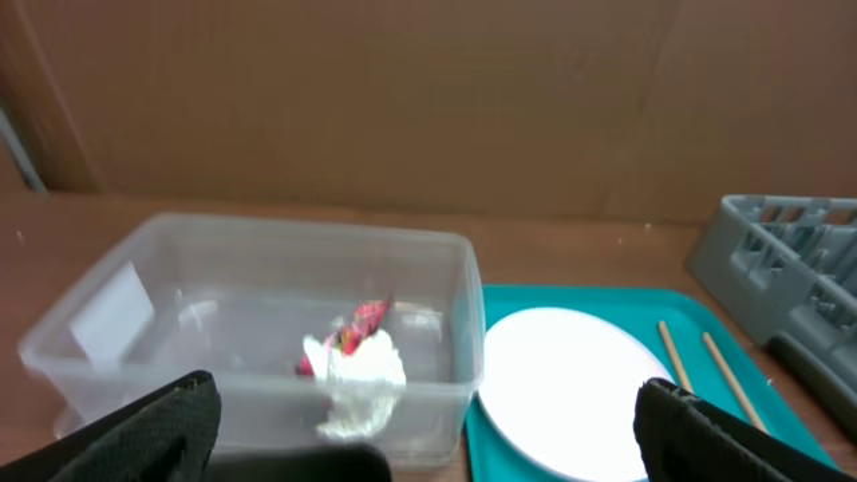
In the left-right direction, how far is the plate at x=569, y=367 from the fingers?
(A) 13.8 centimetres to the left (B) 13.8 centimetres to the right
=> (B) 13.8 centimetres to the right
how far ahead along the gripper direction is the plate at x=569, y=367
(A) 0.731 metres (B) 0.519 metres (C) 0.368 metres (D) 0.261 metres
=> (D) 0.261 metres
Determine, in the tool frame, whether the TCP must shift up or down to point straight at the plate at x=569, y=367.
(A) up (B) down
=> (B) down
